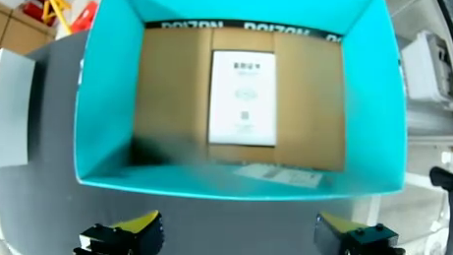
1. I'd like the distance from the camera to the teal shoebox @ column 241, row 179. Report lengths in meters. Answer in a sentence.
From the lens, the teal shoebox @ column 241, row 179 is about 0.25 m away.
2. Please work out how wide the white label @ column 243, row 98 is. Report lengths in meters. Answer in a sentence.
The estimated width of the white label @ column 243, row 98 is 0.11 m.
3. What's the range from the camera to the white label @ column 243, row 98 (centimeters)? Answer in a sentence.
The z-distance from the camera to the white label @ column 243, row 98 is 35 cm.
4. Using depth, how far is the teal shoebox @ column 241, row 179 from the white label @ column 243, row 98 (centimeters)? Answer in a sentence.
As the crow flies, the teal shoebox @ column 241, row 179 to the white label @ column 243, row 98 is 15 cm.
